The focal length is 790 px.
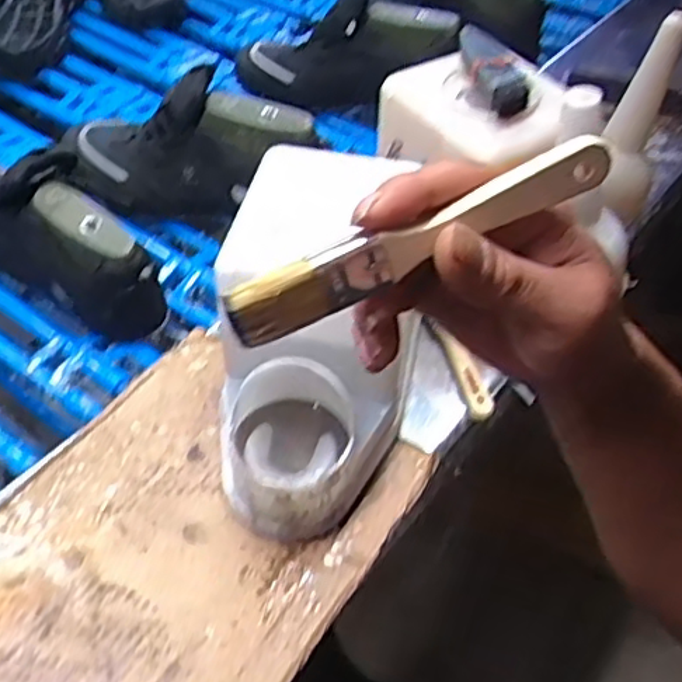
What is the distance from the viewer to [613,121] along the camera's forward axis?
0.84 m

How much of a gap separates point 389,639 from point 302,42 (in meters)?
0.99

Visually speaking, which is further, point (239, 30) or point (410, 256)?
point (239, 30)

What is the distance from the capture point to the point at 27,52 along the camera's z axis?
1.08m

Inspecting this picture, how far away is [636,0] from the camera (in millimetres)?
1286

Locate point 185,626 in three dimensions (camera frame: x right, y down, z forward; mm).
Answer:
(-100, 185, 518)

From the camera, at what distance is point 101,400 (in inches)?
27.00

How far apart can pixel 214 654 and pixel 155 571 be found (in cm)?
7.2

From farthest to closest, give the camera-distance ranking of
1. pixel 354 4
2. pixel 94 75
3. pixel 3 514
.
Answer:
1. pixel 94 75
2. pixel 354 4
3. pixel 3 514

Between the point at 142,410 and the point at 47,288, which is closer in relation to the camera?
the point at 142,410

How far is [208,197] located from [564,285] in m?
0.58

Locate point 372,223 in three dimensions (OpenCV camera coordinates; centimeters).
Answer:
(1.2, -4.3, 29.1)

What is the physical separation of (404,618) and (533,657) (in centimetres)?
22.9

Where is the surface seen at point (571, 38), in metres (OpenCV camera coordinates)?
(0.349, -0.457, 1.191)

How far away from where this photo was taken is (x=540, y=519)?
53.27 inches

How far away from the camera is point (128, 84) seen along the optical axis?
1.04m

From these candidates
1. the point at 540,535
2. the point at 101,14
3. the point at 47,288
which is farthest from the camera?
the point at 540,535

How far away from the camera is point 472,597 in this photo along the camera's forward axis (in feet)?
4.58

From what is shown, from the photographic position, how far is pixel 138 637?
0.51m

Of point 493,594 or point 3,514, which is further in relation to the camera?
point 493,594

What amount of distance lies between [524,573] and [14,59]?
1.13 metres

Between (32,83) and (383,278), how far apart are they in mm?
929

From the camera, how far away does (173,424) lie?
0.63 meters
